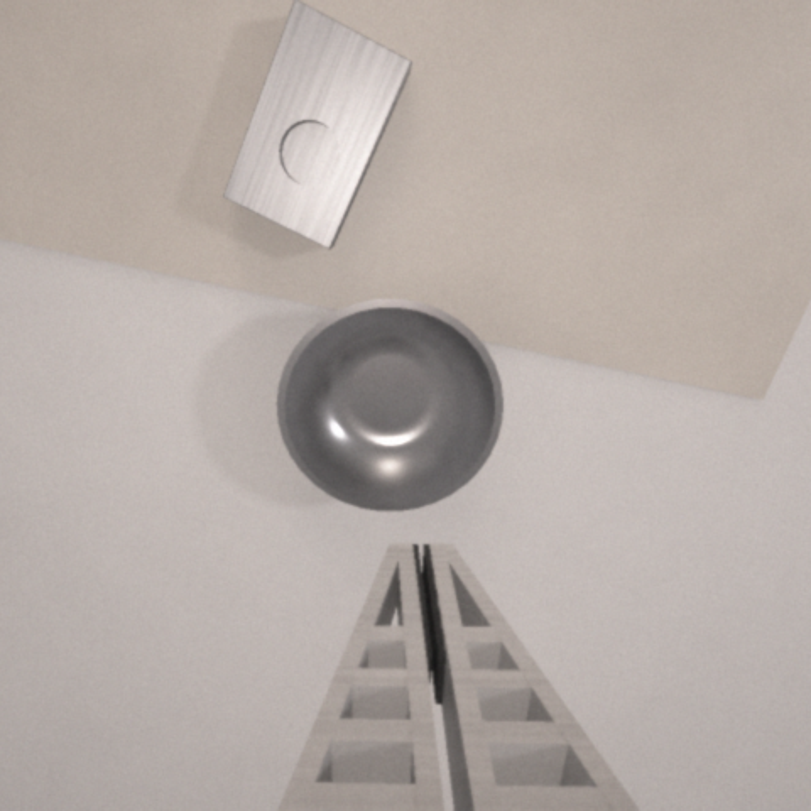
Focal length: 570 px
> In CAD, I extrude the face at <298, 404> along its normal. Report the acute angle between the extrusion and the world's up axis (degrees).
Around 63°.
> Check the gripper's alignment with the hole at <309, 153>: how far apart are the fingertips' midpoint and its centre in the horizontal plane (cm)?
Around 10.0 cm.
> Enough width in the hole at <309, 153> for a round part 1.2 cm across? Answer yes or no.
Yes.
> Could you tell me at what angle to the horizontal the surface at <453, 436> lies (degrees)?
Around 50°.
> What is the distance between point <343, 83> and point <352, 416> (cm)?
Around 12.0 cm.
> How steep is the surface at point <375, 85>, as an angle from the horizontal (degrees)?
Around 0°.
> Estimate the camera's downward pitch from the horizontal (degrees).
Around 70°.
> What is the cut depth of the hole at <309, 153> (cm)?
Around 0.6 cm.
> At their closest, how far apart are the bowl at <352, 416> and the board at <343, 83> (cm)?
Around 2.2 cm.
